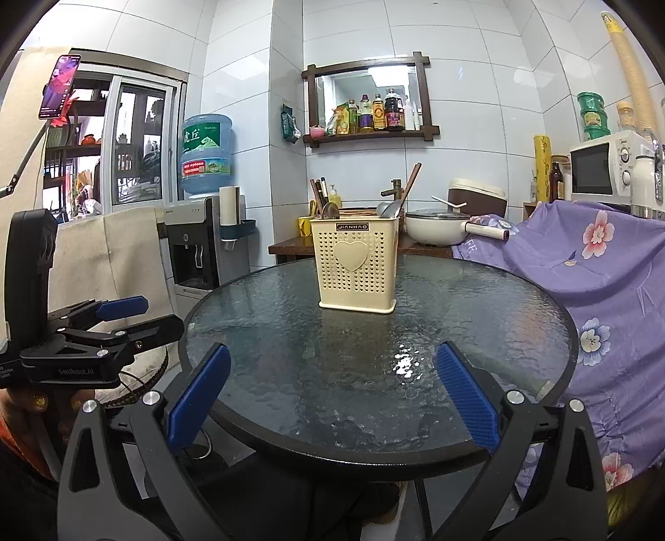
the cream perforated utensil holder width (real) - 5 in.
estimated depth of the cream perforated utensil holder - 16 in.
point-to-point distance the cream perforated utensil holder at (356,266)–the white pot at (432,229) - 25 in.
